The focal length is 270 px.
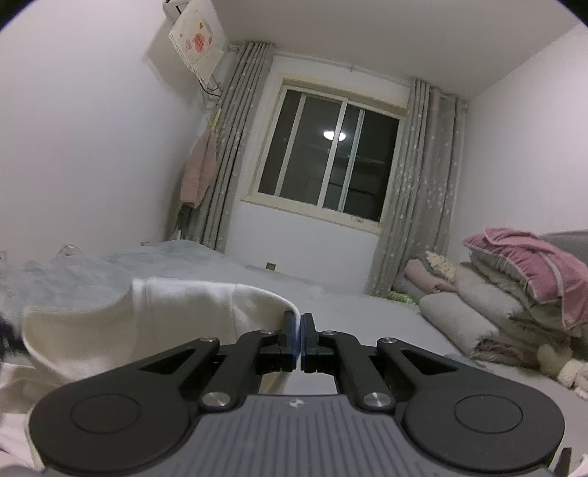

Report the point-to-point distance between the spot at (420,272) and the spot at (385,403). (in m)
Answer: 2.26 metres.
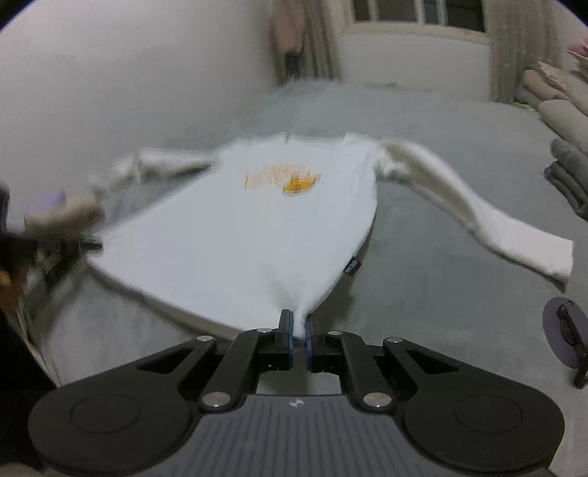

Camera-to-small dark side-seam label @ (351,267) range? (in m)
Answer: 0.27 metres.
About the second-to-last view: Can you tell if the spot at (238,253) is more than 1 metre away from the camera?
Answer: Yes.
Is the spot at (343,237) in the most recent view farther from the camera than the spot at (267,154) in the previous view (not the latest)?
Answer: No.
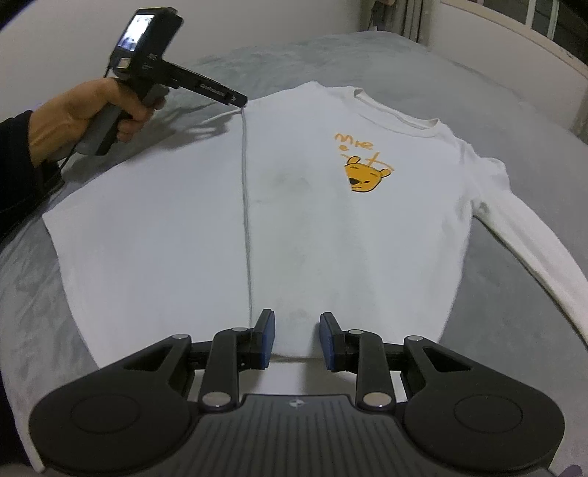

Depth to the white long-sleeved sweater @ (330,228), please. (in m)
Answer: 0.22 metres.
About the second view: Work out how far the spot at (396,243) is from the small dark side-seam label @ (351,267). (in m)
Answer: 0.07 metres.
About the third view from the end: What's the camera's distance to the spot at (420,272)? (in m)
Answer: 2.08 metres.
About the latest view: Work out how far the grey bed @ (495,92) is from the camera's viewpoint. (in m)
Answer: 0.67 metres.
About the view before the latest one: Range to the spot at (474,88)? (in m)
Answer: 1.72 metres.
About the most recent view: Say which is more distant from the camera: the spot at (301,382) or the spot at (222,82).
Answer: The spot at (222,82).
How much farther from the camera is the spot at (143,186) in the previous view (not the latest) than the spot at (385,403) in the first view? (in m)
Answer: 0.48 metres.
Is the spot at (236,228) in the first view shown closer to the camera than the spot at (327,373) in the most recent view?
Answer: No.
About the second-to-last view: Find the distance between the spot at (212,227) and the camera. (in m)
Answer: 0.36 metres.
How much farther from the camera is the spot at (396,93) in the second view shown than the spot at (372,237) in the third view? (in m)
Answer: 0.82 metres.
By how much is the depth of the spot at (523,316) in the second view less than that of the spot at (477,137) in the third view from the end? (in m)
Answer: 1.92 metres.
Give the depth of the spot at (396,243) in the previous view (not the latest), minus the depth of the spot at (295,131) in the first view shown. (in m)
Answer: -2.43 metres.
